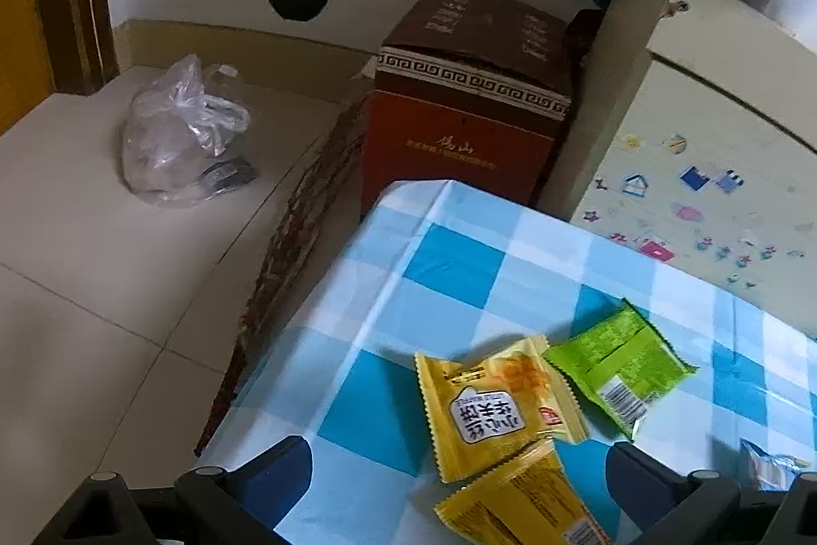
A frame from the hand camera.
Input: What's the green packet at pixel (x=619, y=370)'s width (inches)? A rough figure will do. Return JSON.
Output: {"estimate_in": 2}
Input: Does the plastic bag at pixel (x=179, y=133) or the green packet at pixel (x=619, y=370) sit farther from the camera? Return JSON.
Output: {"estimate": "plastic bag"}
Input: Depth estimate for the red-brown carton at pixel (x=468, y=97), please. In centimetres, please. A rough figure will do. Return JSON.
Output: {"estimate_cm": 47}
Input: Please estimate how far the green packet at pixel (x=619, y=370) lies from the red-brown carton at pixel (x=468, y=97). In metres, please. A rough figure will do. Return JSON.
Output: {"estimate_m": 0.34}
